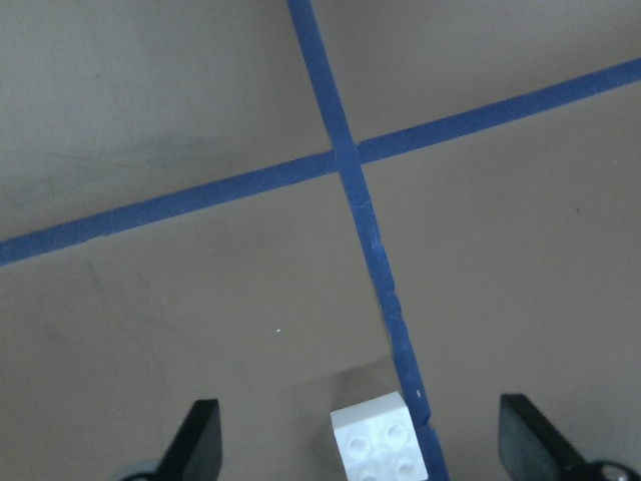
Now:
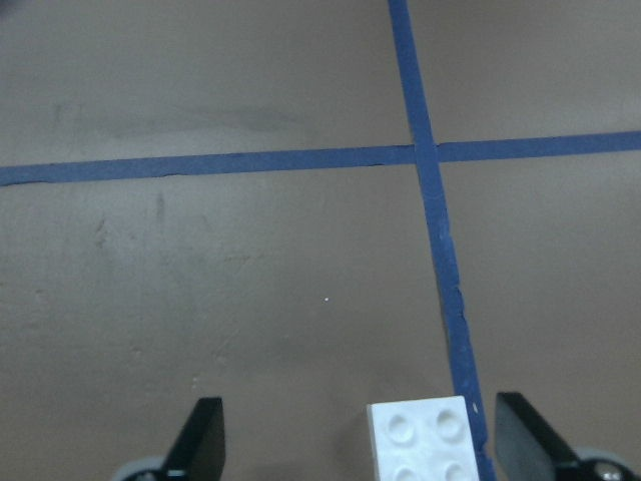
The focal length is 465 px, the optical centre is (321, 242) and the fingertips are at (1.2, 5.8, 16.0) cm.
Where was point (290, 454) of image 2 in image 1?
[274, 464]
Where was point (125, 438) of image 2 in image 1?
out of view
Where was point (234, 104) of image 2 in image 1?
[134, 140]
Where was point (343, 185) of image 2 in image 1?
[270, 211]
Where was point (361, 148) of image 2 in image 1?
[281, 165]
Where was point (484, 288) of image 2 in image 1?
[417, 288]
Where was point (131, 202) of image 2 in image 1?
[61, 276]
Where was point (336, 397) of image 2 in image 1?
[303, 411]
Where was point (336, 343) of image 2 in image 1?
[294, 367]
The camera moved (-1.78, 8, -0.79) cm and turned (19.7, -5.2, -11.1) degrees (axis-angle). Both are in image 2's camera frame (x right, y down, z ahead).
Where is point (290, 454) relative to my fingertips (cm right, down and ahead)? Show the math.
In image 1: (274, 464)
Lens distortion: small
Without the rotation = (274, 464) rotated by (-19.7, 5.2, 11.1) degrees = (239, 691)
Shift in y = 691 - 454 = 237 px
Pixels from centre = 691 - 242 = 449 px
Depth = (focal length * move down - pixels from centre * move ahead) / shift = (465 * 8 - 449 * (-0.79)) / 237 = (3720 - (-354.71)) / 237 = 4074.71 / 237 = 17.2 cm
Right of the camera = (x - centre x) * depth / focal length = (290 - 321) * 17.2 / 465 = -1.1 cm
Down from the camera = (y - centre y) * depth / focal length = (454 - 242) * 17.2 / 465 = 7.8 cm
Offset = (right, down, depth) - fingertips = (-1.1, 7.8, 17.2) - (1.2, 5.8, 16.0) = (-2.3, 2.0, 1.2) cm
Would closing now pinch that exact spot? no
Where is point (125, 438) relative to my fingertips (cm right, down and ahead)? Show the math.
In image 1: out of view, so can't triangulate
Estimated depth: about 17.2 cm
Right of the camera = (x - centre x) * depth / focal length = (125 - 321) * 17.2 / 465 = -7.2 cm
Down from the camera = (y - centre y) * depth / focal length = (438 - 242) * 17.2 / 465 = 7.2 cm
Offset = (right, down, depth) - fingertips = (-7.2, 7.2, 17.2) - (1.2, 5.8, 16.0) = (-8.4, 1.4, 1.2) cm
Would closing now pinch that exact spot? no
